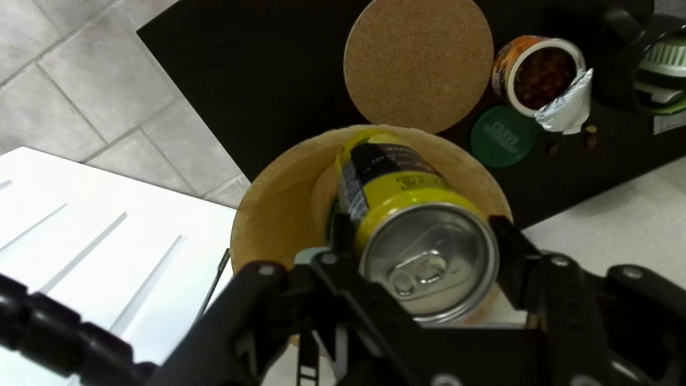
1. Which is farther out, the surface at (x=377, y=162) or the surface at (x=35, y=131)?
the surface at (x=35, y=131)
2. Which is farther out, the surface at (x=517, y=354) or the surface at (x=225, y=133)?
the surface at (x=225, y=133)
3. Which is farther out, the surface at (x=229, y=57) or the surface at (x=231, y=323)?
the surface at (x=229, y=57)
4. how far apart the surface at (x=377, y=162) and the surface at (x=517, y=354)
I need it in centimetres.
approx. 11.5 centimeters
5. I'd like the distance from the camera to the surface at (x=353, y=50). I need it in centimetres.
approx. 47.4 centimeters
